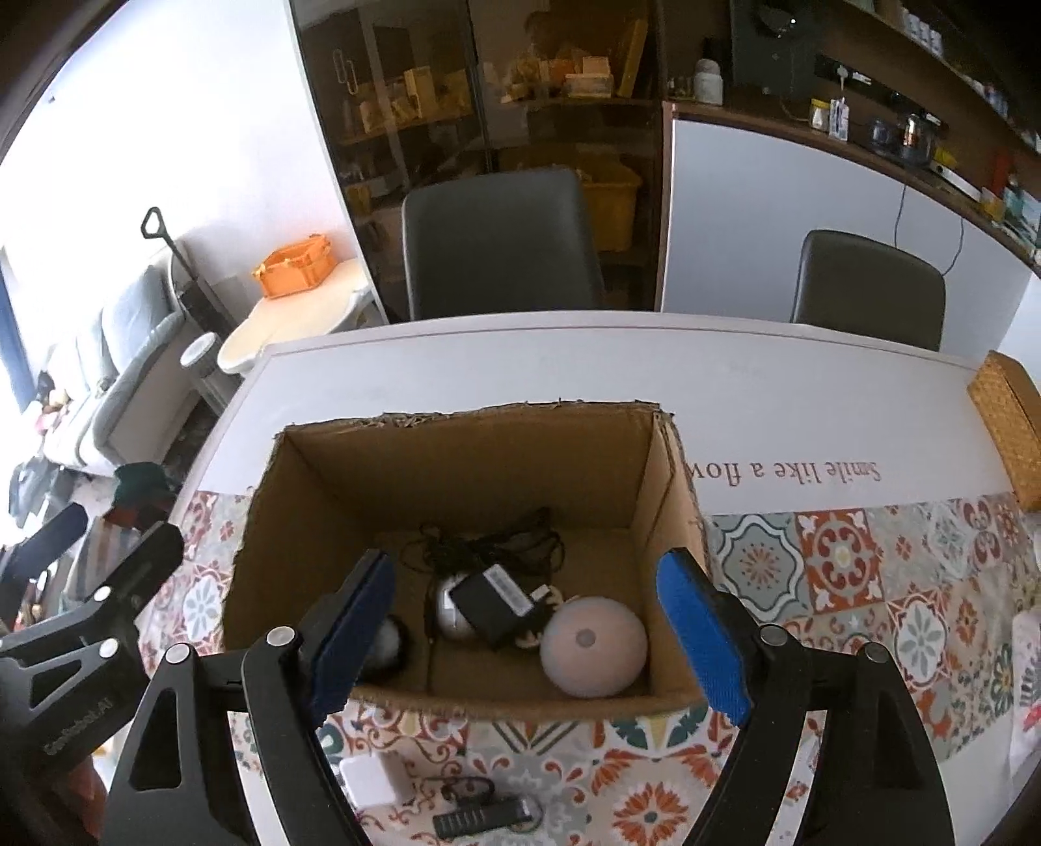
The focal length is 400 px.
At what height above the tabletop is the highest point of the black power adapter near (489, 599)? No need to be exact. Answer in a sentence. It reaches 6 centimeters.
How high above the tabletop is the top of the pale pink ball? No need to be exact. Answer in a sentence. Its top is 5 centimeters up.
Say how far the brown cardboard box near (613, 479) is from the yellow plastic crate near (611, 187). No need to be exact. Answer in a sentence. They're about 94 centimeters apart.
